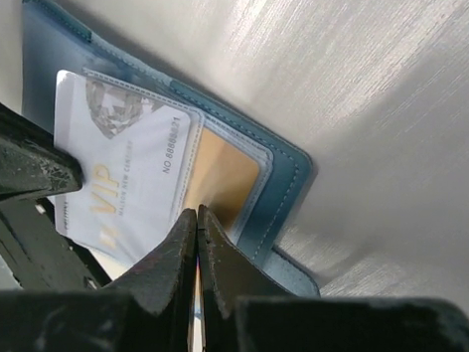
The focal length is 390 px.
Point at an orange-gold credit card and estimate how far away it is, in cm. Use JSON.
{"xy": [224, 175], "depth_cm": 14.0}
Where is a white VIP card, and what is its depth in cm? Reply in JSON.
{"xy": [128, 135], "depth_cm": 15.0}
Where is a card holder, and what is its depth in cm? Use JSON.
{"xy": [61, 43], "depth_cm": 16.9}
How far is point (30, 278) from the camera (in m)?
0.314
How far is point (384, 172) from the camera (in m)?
0.107
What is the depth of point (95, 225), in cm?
18.0
